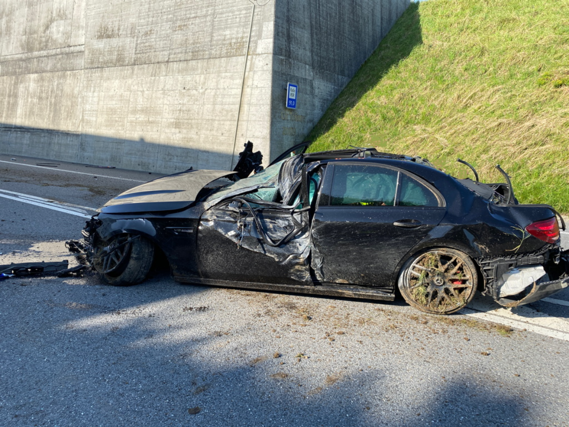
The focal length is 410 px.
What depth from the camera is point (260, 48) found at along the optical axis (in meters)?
15.2

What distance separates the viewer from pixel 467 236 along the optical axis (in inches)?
149

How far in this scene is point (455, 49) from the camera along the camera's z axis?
17422 mm

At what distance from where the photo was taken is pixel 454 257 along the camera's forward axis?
384 centimetres

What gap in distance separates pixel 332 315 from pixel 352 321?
0.21m

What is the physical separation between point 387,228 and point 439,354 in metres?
1.18

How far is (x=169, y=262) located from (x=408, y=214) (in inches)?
96.9

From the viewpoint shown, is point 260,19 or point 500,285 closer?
point 500,285

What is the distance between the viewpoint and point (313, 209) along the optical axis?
412 centimetres

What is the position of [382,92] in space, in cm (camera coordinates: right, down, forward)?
(408, -501, 1720)

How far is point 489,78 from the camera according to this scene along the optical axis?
15094mm

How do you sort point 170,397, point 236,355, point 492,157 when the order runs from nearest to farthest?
point 170,397 < point 236,355 < point 492,157

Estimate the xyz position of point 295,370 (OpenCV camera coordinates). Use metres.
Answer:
(0.08, 1.11, 2.94)

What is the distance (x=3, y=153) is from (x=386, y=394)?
29.6m

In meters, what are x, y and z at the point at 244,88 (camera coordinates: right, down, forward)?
(-1.49, -4.66, 15.45)

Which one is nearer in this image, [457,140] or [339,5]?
[457,140]

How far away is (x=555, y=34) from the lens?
15.3m

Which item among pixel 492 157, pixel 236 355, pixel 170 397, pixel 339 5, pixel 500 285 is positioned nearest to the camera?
pixel 170 397

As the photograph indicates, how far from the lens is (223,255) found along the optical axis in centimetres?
420

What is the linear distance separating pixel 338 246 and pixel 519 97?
12513 millimetres

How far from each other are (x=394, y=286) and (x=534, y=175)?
8665 mm

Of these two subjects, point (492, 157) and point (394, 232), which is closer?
point (394, 232)

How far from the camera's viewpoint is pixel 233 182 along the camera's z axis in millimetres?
5301
